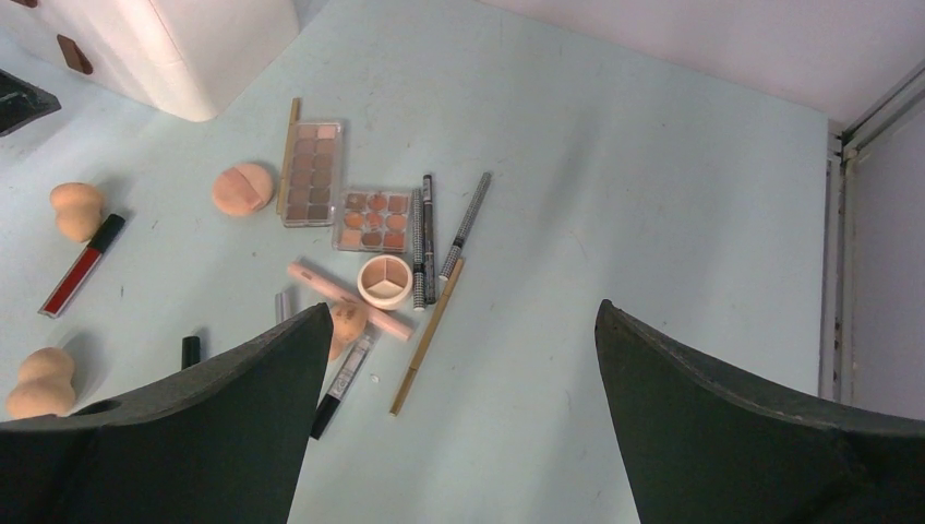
After giving the photo a quarter turn to the left, is the gripper above or below the round compact at (383,281)? -> above
Rotate this picture by 180°. Which side is the round compact at (383,281) on relative to the makeup at (52,308), left or right? -> left
If one arm comes in from the left edge of the photo and another from the right, which arm is farther from the makeup at (52,308), right or left? -> right
